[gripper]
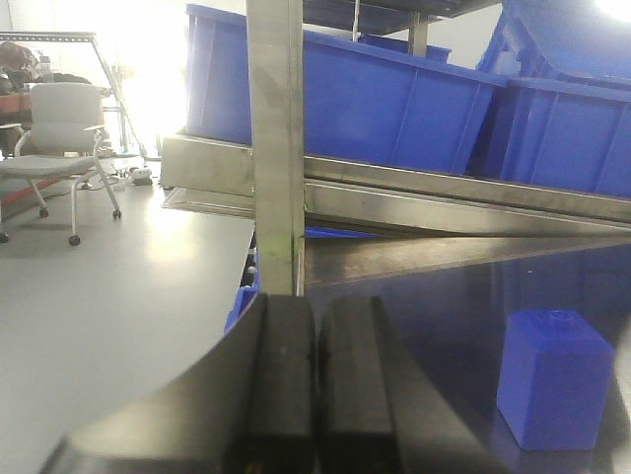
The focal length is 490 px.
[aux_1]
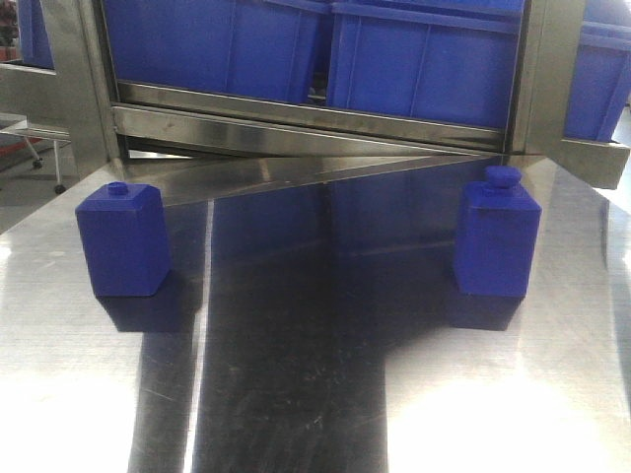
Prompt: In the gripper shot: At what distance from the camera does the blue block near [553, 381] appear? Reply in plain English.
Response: The z-distance from the camera to the blue block near [553, 381] is 27.6 centimetres.

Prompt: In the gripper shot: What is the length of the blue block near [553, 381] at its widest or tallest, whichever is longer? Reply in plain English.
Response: The object referred to as the blue block near [553, 381] is roughly 8.2 centimetres long.

